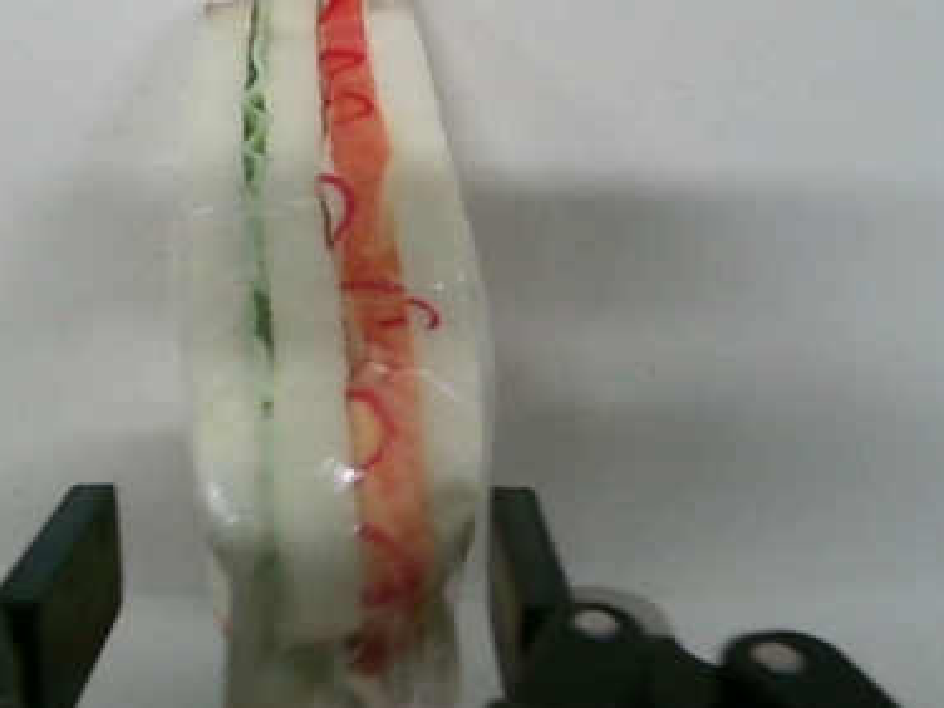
Q1. Can you tell me how I should move the hand, sideways, vertically and forward or back, to get to the sandwich, in cm?
A1. 0.4 cm to the right, 3.6 cm up, 0.6 cm back.

Q2. I want to know the distance between the gripper fingertips and the tray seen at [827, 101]. I need it in cm.
A2. 15.7 cm.

